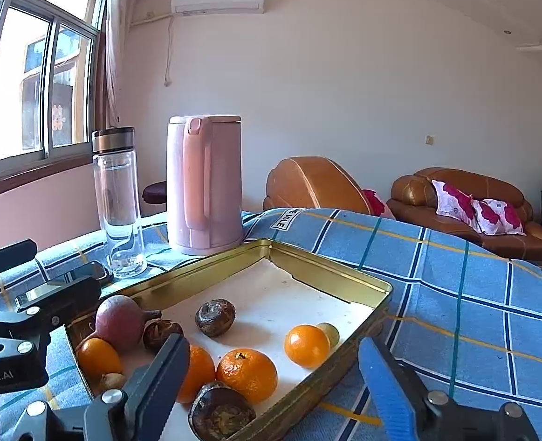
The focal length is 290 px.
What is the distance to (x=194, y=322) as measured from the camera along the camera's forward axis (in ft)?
0.925

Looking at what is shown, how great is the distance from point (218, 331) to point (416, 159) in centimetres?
288.8

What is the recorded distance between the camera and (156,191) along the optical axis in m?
1.942

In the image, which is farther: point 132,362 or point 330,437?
point 132,362

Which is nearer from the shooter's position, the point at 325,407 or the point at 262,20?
the point at 325,407

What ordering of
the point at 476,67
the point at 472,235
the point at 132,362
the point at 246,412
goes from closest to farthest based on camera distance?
the point at 246,412
the point at 132,362
the point at 472,235
the point at 476,67

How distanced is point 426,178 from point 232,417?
2765 mm

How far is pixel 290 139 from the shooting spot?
2475mm

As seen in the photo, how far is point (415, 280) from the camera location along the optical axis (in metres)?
0.359

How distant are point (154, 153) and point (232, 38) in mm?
1249

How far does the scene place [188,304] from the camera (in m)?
0.311

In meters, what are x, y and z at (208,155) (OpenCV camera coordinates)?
(-0.084, -0.091, 0.379)

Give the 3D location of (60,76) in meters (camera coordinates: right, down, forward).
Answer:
(-1.490, -1.116, 1.458)

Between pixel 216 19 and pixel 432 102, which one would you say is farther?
pixel 432 102

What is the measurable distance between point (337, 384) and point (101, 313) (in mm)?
216

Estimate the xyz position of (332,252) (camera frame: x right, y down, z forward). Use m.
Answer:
(0.095, 0.049, 0.435)

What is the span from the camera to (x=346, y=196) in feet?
4.330

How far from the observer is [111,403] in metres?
0.063

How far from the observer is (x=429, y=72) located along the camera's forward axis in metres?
2.345

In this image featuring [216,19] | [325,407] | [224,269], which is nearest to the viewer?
[325,407]

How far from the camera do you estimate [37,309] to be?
0.323 feet

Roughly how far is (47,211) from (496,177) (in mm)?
4240

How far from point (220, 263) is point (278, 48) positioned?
2462 mm
